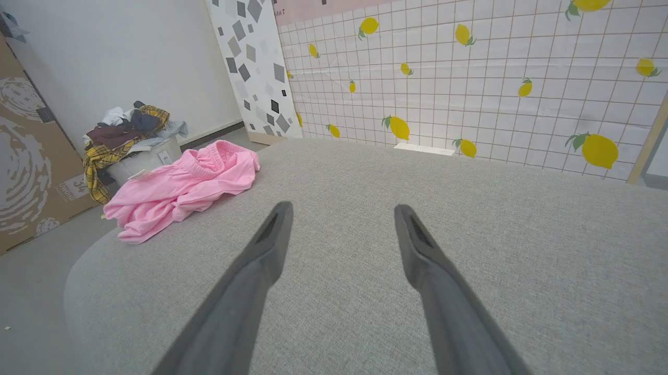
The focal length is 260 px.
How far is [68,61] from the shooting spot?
1296mm

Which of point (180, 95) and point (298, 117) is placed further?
point (180, 95)

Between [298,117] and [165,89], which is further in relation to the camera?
[165,89]

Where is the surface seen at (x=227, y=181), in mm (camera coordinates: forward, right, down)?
(389, -162, -7)

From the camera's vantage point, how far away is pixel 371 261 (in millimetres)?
244

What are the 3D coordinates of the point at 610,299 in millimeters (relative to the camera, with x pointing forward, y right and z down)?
(176, 198, 81)

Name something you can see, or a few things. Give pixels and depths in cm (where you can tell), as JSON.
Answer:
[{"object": "cardboard box", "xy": [31, 156]}, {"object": "grey cushion", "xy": [495, 245], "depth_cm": 23.6}, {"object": "garment", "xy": [182, 185], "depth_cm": 37.2}, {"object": "basket", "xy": [146, 158], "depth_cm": 123.5}, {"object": "lemon-print wall", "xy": [469, 78], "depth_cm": 75.6}]

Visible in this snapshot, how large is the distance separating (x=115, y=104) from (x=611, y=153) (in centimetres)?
222.3

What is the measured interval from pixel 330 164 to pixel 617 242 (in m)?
0.350

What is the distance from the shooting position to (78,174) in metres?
1.274

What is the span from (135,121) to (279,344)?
4.574ft

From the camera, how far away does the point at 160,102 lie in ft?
5.448

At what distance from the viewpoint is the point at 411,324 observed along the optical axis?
7.47 inches

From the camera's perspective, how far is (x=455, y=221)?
27.0 centimetres

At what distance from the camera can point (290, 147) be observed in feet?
1.865

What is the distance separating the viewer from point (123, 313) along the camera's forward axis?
0.864 feet

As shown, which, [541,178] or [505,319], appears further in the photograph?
[541,178]

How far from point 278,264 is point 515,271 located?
0.212 m
